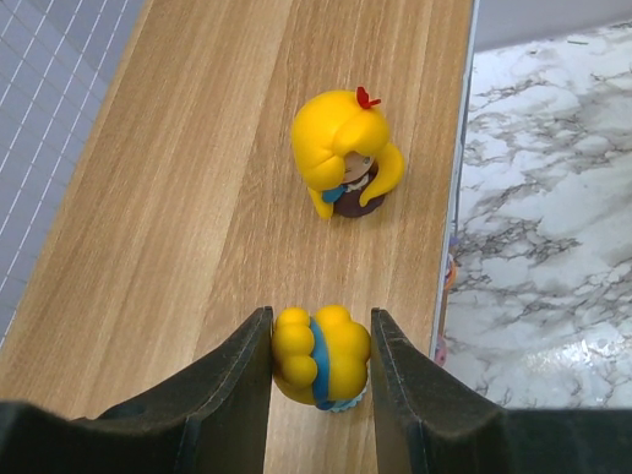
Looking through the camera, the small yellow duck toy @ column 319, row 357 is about 0.13 m away.
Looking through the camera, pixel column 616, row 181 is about 0.61 m away.
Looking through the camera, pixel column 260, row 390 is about 0.12 m away.
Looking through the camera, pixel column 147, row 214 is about 0.23 m away.
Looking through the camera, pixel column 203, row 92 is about 0.25 m away.
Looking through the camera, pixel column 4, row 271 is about 0.22 m away.
